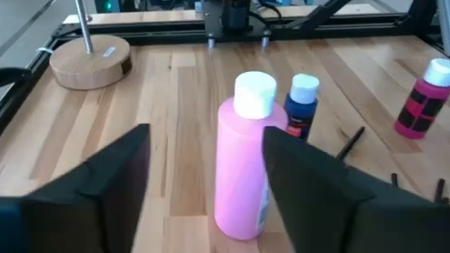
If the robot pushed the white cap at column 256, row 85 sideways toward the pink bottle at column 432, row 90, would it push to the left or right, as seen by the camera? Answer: right
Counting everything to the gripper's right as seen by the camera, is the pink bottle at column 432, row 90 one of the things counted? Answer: yes
